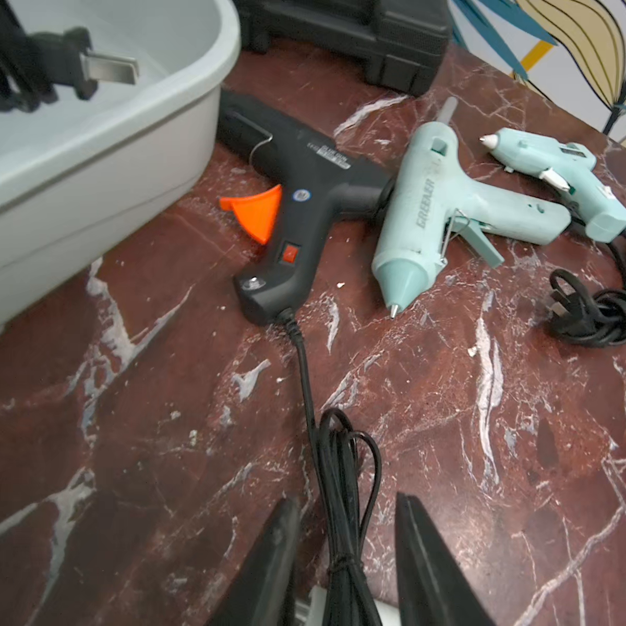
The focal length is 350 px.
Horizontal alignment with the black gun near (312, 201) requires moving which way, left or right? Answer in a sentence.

In the photo, the black gun near (312, 201) is found to the left of the gripper.

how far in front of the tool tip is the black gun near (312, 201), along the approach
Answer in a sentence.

Moving straight along its axis, the tool tip reaches the level of the black gun near (312, 201) after 172 mm.

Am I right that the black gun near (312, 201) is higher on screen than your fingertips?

Yes.

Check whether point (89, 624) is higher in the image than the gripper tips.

No.

